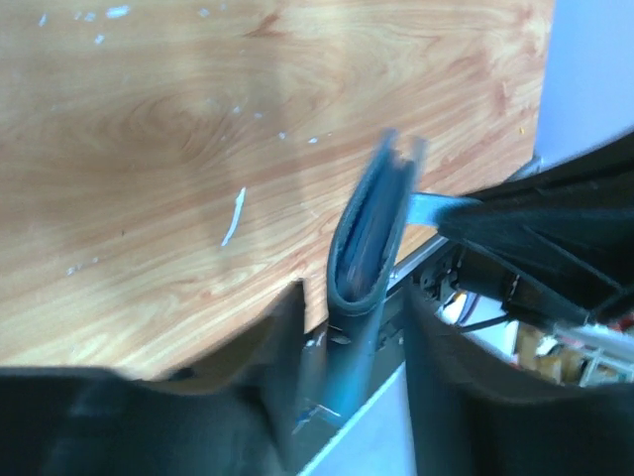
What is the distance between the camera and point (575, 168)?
roughly 0.166 metres
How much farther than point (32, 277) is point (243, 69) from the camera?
roughly 0.045 metres
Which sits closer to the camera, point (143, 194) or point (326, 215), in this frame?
point (143, 194)
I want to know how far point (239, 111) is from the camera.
roughly 0.225 metres
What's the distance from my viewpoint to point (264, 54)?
roughly 0.226 metres
